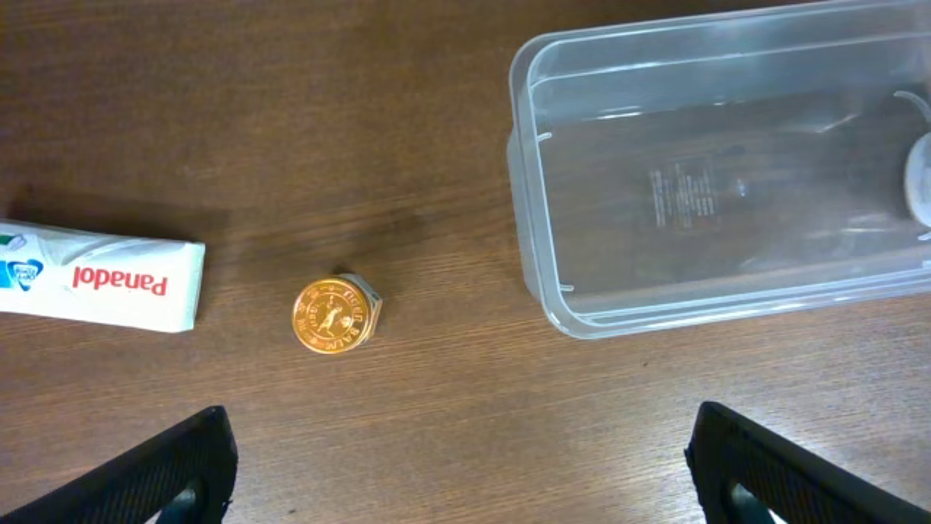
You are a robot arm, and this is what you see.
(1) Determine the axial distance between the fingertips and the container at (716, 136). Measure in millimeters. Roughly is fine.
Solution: 243 mm
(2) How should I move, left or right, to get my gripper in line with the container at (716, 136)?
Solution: right
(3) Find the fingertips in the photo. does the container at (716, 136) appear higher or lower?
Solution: higher
